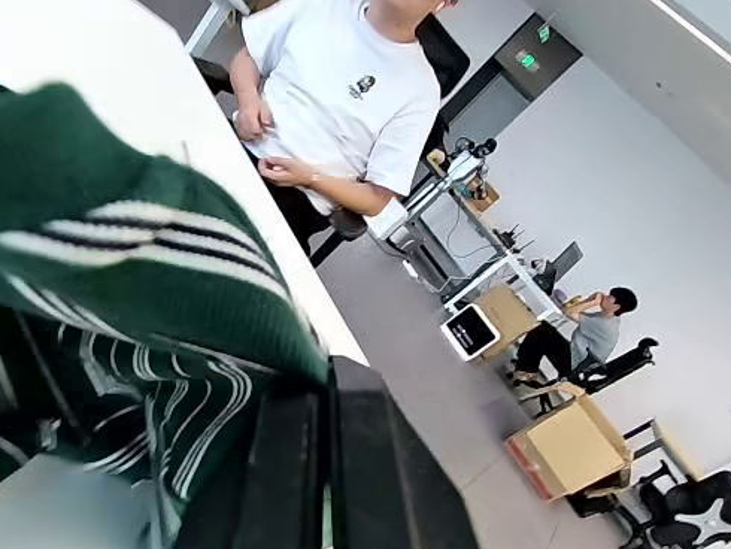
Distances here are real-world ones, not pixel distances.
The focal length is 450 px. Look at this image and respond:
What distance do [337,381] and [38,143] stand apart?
0.057 meters

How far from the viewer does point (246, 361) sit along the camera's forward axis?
7.6cm

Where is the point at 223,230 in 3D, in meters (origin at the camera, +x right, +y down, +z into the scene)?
(-0.023, -0.007, 0.072)

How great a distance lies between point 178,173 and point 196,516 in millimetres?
50

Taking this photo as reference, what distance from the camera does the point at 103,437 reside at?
0.188 metres

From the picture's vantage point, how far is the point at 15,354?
0.172 meters

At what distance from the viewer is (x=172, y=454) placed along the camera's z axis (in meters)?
0.109

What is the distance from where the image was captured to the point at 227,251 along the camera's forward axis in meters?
0.072

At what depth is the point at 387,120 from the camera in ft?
3.656

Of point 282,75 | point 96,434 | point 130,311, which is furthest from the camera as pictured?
point 282,75

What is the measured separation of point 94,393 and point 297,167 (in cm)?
94.4

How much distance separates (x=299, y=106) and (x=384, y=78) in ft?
0.682

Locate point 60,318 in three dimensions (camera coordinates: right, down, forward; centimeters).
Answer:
(-4.7, 0.7, 6.8)

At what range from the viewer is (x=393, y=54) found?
1099 millimetres

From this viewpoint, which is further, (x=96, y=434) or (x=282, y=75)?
(x=282, y=75)

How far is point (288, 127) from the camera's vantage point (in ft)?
3.601

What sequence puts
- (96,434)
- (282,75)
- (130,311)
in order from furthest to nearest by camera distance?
(282,75), (96,434), (130,311)

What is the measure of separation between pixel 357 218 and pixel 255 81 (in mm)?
404

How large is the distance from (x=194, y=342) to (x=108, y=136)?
0.034 metres

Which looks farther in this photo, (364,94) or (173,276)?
(364,94)

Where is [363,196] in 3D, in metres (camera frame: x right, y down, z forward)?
(-0.007, -0.191, 1.140)

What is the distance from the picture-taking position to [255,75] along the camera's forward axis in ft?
3.688

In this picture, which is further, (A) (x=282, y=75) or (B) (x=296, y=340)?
(A) (x=282, y=75)
